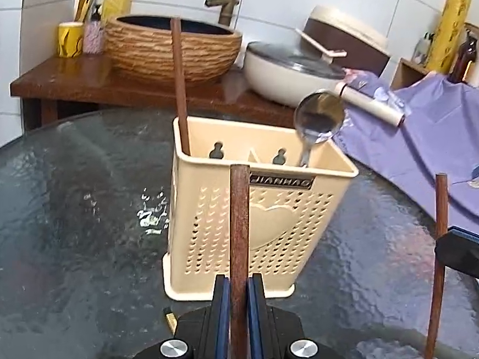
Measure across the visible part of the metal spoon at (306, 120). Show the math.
Actual size ≈ 4.0 cm
Edge pixels: (295, 110), (328, 140)
Size in the image = √((328 − 295)² + (140 − 110)²) = 45 px
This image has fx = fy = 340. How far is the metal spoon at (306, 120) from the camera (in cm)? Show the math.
Depth = focal length × actual size / size in the image = 340 × 4.0 / 45 = 30.2 cm
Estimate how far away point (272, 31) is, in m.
1.114
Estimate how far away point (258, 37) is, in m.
1.127
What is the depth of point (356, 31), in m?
0.933
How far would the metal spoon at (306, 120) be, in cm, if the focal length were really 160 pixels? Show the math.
Depth = focal length × actual size / size in the image = 160 × 4.0 / 45 = 14.2 cm
